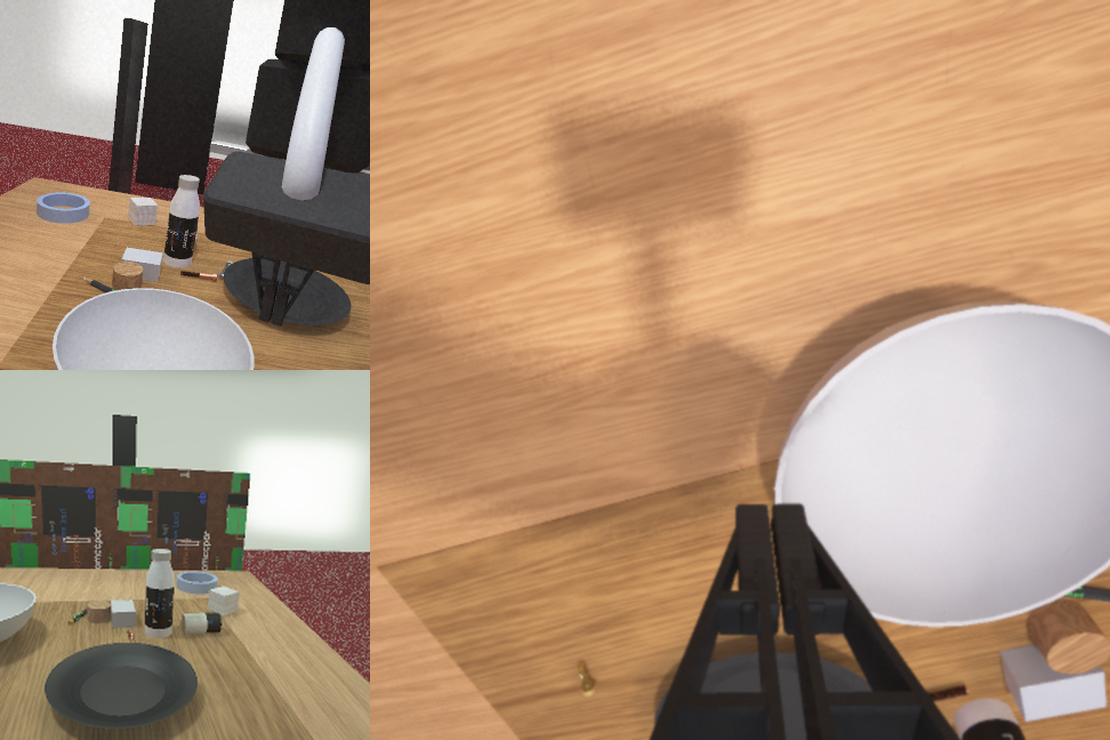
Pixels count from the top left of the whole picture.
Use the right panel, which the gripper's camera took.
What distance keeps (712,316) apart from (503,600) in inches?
10.21

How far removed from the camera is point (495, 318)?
26.4 cm

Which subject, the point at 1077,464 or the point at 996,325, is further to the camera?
the point at 1077,464

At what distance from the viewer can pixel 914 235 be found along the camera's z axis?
0.828 feet

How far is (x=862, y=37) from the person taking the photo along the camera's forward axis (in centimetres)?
21.7

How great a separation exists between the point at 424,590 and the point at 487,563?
5.7 cm

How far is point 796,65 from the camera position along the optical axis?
22.0 centimetres

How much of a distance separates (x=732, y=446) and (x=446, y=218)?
19.4cm

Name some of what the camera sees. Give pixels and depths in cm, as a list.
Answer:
- bowl [983,459]: 30.3 cm
- block [1049,685]: 35.4 cm
- cylinder [1069,637]: 33.7 cm
- pencil [1106,596]: 34.8 cm
- bolt [586,680]: 37.6 cm

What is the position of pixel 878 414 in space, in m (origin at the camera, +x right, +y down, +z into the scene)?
(0.077, 0.025, 0.289)

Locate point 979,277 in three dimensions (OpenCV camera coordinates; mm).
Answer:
(121, -46, 262)

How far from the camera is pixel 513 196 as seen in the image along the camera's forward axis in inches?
9.39

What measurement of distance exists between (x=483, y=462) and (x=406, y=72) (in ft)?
0.679

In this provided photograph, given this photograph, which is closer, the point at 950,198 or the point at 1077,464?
the point at 950,198

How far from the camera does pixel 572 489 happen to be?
31.2 centimetres

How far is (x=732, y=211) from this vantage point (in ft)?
0.803

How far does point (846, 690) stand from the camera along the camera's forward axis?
0.379 meters
